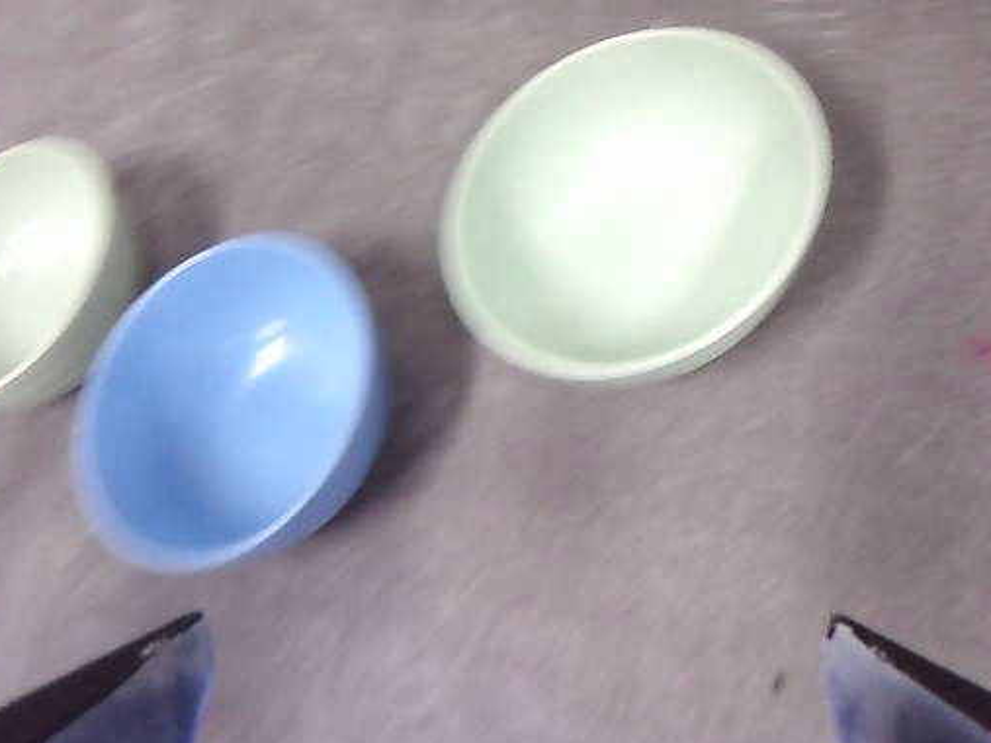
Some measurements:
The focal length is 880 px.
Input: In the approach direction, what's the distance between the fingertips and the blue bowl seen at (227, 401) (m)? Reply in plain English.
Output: Close to 0.278 m.
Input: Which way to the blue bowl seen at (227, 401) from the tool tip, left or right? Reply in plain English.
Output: Left!
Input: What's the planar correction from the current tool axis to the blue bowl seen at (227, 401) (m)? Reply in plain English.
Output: You'd move 0.136 m left and 0.048 m down.
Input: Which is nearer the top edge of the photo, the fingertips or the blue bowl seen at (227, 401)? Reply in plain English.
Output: The blue bowl seen at (227, 401) is nearer the top of the photo than the fingertips.
